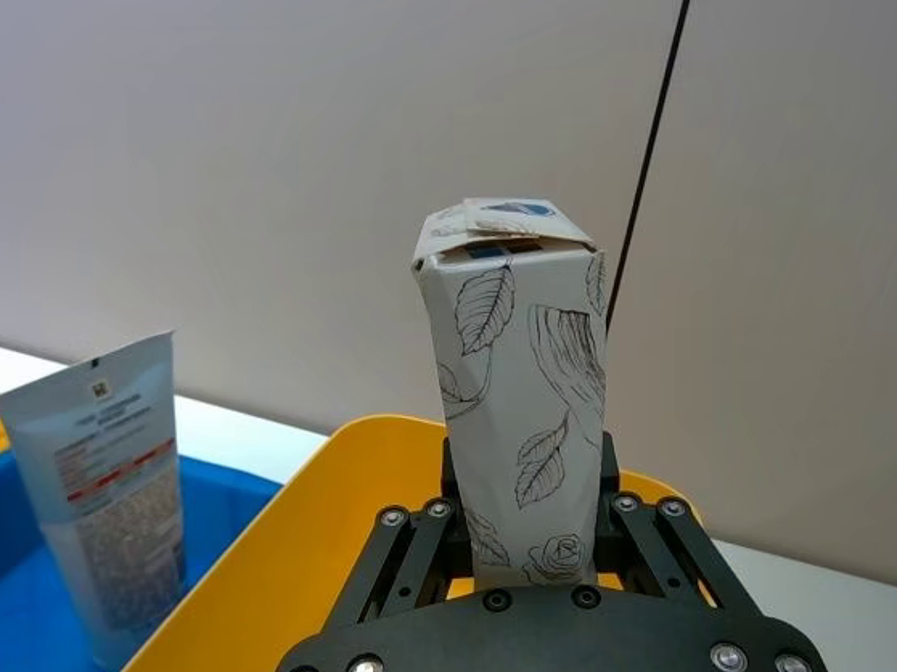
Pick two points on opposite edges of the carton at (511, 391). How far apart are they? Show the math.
True span ≈ 3.1 cm
Opposite edges: (442, 396), (605, 386)
Span in pixels = √((605 - 442)² + (396 - 386)²) = 163 px
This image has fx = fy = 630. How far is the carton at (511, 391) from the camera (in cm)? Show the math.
Depth = focal length · true span / span in pixels = 630 · 3.1 / 163 = 12.0 cm
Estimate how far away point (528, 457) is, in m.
0.126
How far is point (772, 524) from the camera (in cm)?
49.4
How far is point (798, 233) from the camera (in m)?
0.392
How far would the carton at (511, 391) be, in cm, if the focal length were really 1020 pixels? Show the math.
Depth = focal length · true span / span in pixels = 1020 · 3.1 / 163 = 19.4 cm
